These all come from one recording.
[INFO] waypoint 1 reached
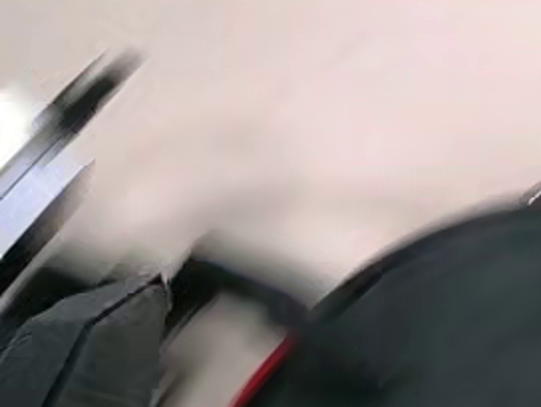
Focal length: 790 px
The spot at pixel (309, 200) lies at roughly 14 inches from the camera.
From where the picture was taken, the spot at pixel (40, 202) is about 8 inches away.
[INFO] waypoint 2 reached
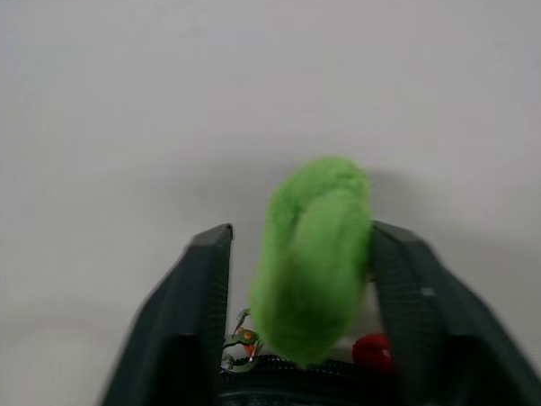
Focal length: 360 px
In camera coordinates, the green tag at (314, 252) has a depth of 4 inches.
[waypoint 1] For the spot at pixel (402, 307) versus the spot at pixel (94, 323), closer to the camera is the spot at pixel (94, 323).
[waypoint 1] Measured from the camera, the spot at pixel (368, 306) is 10 inches away.
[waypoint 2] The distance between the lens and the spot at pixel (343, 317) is 3 inches.
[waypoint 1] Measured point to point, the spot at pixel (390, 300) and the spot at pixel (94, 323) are 7 inches apart.
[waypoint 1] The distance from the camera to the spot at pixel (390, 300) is 10 inches.
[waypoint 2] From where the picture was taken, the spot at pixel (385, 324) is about 3 inches away.
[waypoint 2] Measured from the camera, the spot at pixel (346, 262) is 4 inches away.
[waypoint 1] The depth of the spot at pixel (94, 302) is 4 inches.
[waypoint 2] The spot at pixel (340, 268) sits 3 inches from the camera.
